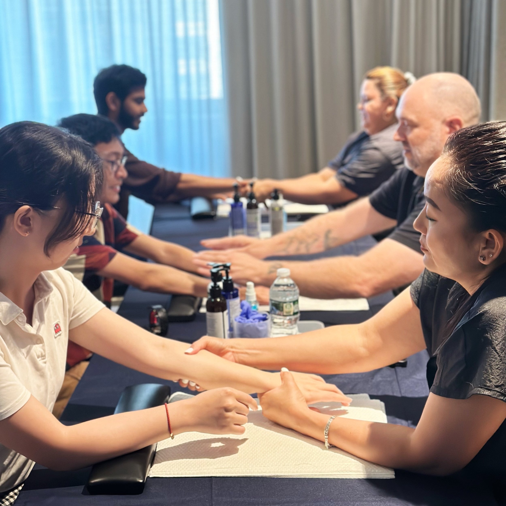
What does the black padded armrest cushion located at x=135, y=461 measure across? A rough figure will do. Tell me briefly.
Around 0.1 metres, I'd say.

